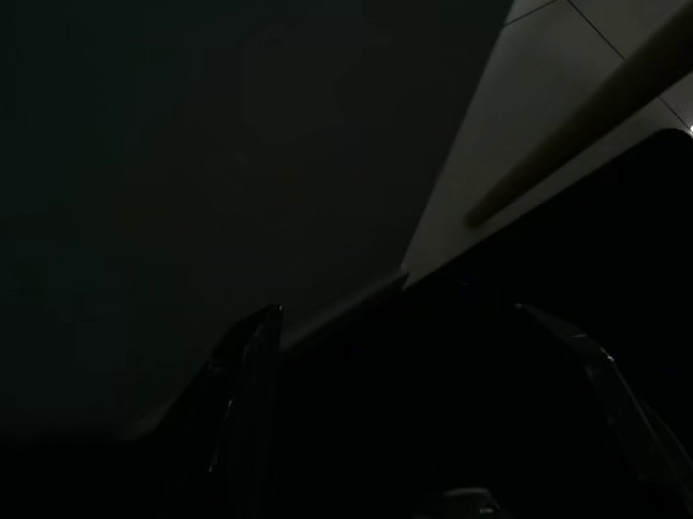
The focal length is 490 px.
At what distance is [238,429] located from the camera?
0.243 feet

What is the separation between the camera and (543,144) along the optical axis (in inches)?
22.55

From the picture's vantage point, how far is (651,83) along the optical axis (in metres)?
0.424

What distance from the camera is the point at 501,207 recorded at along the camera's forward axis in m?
0.678

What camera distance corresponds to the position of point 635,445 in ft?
0.213

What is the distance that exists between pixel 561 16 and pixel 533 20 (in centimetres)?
5.2

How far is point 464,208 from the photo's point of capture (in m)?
0.755

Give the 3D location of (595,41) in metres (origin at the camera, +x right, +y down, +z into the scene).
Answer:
(0.440, -0.387, 0.852)

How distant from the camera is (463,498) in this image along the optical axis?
37.7 cm

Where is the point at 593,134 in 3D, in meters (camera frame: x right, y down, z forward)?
(0.256, -0.129, 0.499)

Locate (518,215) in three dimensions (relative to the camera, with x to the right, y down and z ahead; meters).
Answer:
(0.266, -0.068, 0.750)

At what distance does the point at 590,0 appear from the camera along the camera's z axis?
2.875 ft

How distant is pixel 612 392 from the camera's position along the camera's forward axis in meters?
0.072

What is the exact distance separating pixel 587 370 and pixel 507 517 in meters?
0.351
